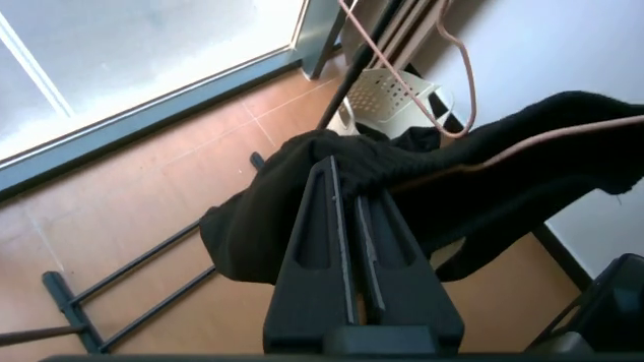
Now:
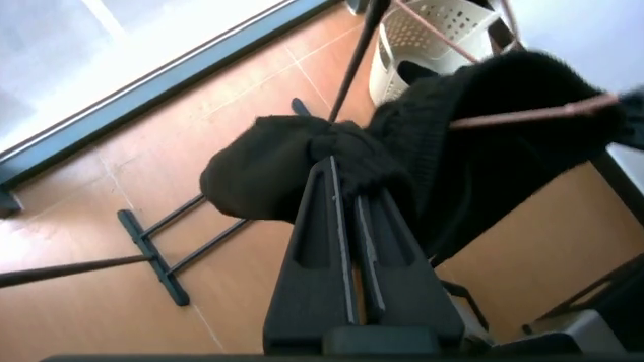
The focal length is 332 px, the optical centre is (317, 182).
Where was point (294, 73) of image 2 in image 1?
[252, 129]
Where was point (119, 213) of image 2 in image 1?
[44, 275]
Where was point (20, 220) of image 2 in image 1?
out of view
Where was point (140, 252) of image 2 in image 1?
[67, 323]
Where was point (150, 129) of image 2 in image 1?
[94, 180]
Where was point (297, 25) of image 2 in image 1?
[255, 86]
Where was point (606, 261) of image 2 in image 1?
[543, 305]
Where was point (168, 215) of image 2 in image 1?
[107, 276]
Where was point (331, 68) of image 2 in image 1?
[289, 126]
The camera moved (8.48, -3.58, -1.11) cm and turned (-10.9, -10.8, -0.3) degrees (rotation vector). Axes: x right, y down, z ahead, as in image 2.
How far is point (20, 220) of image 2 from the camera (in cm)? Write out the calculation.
Match in image 1: out of view, so can't triangulate
Depth ≈ 115.9 cm
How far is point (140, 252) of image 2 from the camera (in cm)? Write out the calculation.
Match in image 1: (67, 323)
Lens distortion: small
With the camera's turn undone = (67, 323) rotated by (10.9, 10.8, 0.3) degrees = (163, 242)
Disparity in x = 163 - 140 = 23 px
Pixels from centre = 163 - 317 = -154 px
Depth = (focal length * move right - pixels from centre * move ahead) / disparity = (332 * 8.48 - (-154) * (-1.11)) / 23 = (2815.36 - 170.94) / 23 = 2644.42 / 23 = 115.0 cm
